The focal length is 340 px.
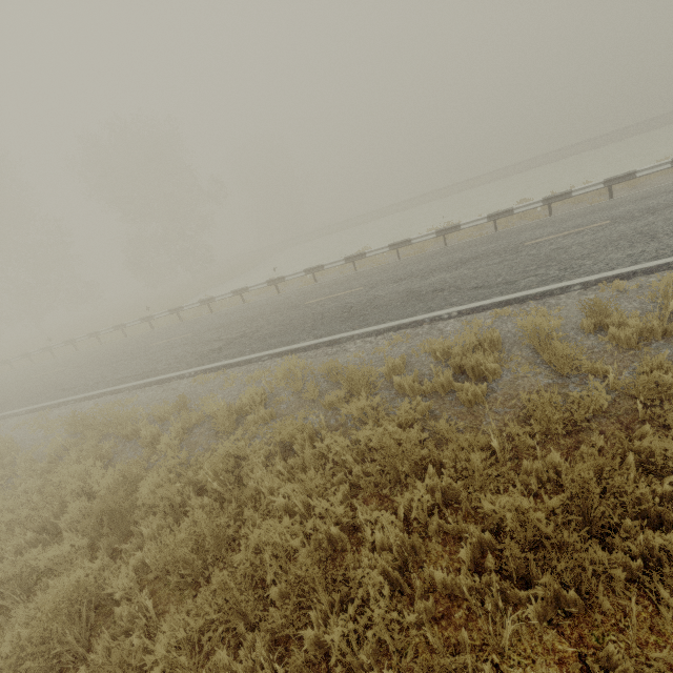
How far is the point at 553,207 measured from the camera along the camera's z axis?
591 inches

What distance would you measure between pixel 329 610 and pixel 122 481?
4.61m

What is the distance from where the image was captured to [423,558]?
3.34 meters

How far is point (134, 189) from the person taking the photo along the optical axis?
3167cm

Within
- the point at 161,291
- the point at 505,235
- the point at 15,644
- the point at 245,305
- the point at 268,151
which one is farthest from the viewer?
the point at 268,151

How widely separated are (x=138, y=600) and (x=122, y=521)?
161 cm

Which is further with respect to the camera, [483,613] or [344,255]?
[344,255]

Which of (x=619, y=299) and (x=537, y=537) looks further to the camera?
(x=619, y=299)

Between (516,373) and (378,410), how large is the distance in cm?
222

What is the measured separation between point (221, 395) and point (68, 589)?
15.2 ft

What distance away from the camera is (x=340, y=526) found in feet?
12.4

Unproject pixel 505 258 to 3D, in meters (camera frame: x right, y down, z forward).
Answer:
(4.85, -2.25, 9.68)

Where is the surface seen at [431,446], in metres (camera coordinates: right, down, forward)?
(1.16, 1.34, 4.09)

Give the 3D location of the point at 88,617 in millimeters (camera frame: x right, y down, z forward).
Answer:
(-2909, 3305, 3953)

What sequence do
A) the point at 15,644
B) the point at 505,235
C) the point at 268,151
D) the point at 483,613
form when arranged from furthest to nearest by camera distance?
the point at 268,151 → the point at 505,235 → the point at 15,644 → the point at 483,613

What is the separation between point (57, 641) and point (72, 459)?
13.0 ft

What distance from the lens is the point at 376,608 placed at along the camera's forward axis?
277cm

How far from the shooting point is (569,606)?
260 cm

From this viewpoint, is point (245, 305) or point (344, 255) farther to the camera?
point (344, 255)

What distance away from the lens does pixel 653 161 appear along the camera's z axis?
2077cm

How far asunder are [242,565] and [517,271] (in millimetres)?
8472

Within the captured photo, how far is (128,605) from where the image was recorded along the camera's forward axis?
11.9 feet

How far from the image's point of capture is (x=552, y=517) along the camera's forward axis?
9.20 ft
